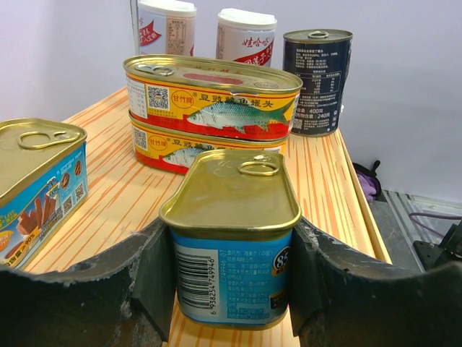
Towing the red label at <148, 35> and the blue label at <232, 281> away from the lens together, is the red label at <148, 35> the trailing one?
no

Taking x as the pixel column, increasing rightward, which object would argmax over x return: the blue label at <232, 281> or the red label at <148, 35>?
the blue label

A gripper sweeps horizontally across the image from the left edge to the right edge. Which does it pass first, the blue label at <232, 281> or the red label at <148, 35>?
the red label

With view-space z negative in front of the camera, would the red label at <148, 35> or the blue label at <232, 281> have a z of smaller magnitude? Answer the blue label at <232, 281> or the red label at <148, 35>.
the blue label

